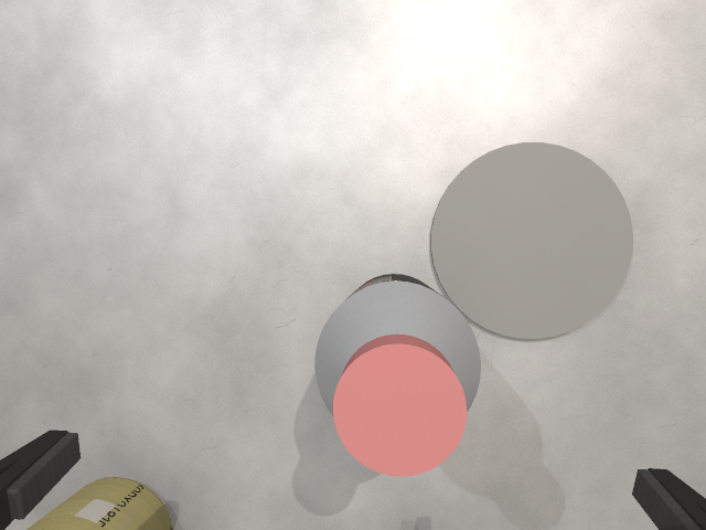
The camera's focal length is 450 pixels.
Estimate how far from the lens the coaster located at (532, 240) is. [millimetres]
About 231 mm
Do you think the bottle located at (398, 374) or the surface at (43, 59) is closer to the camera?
The bottle located at (398, 374)
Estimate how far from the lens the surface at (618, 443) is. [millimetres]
About 232 mm
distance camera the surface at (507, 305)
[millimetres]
About 232 mm
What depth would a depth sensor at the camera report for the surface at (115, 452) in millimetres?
About 255 mm
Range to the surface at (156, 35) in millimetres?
About 250 mm
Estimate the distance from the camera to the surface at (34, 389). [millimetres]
About 259 mm
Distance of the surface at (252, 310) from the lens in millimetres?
About 247 mm
